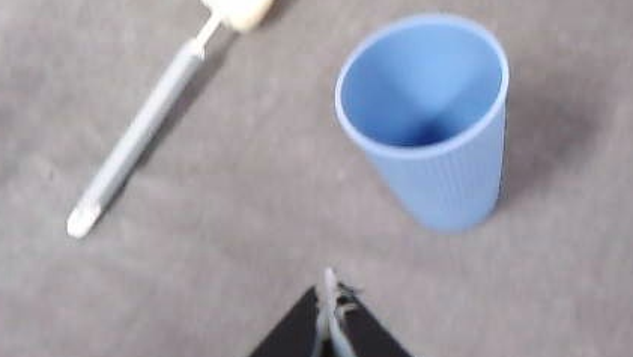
What is the projected distance from the fingertips to the cup at x=423, y=88 along the approach direction? Round it. Write numbers in words.

Twenty-five centimetres

Where is the cup at x=423, y=88 left-right relative to the gripper fingers, and how far? Round it. Write numbers in words.

Five centimetres right

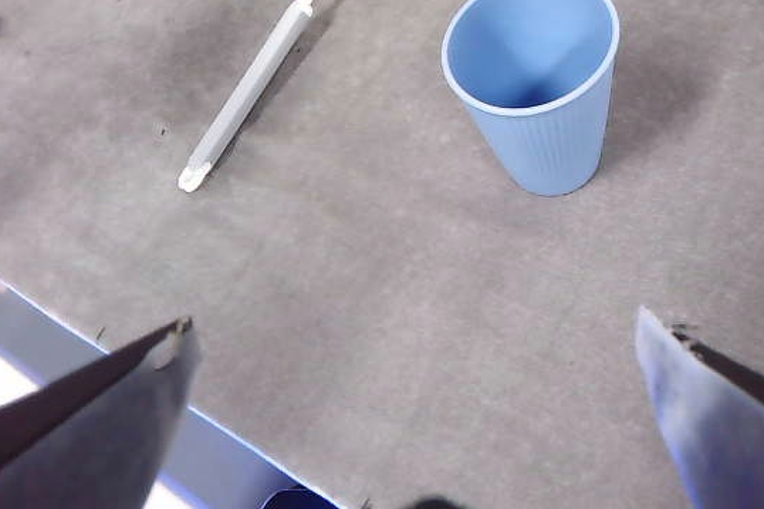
What is the projected distance from the fingertips to the cup at x=531, y=43 along the approach direction? Round it. Write numbers in words.

Twenty-four centimetres

Where is the cup at x=531, y=43 left-right relative to the gripper fingers, and how far? Round it. Write numbers in words.

Six centimetres right

